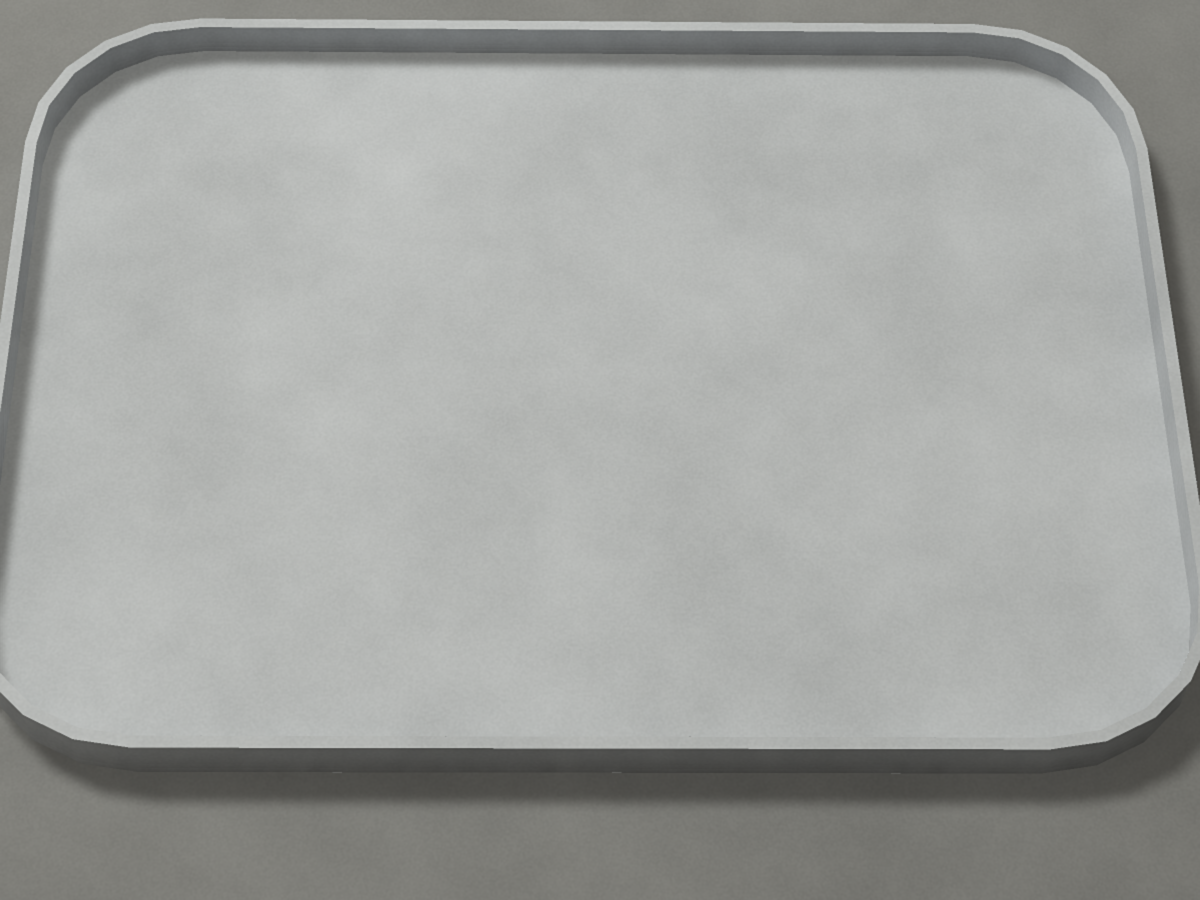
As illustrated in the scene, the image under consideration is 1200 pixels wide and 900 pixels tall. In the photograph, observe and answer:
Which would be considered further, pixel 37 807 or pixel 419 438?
pixel 419 438

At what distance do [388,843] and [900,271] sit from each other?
0.654ft

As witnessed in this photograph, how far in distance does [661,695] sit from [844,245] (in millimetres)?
138

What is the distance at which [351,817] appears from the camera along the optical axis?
23.45 inches

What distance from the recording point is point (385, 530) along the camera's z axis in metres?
0.63

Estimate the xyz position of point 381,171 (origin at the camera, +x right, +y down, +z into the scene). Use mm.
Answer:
(-57, -72, 689)

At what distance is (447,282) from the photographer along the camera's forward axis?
2.200 ft

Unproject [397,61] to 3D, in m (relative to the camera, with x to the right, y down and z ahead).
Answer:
(-0.054, -0.104, 0.709)

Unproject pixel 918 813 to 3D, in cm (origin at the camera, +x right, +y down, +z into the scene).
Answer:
(7.2, 8.2, 59.9)

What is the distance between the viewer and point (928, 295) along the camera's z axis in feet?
2.20

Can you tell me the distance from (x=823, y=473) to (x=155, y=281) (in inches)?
6.89

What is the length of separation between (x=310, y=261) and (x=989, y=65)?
190 millimetres

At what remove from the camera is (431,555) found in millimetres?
628

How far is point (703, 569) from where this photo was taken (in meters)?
0.63

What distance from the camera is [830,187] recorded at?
2.259 feet

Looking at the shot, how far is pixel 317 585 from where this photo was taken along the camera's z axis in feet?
2.04

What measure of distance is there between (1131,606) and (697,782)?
0.368 feet

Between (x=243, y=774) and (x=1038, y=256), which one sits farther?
(x=1038, y=256)

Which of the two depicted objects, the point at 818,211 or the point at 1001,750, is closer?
the point at 1001,750

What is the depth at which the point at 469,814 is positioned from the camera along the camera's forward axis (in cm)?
59.6

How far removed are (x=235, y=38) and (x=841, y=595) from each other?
225mm
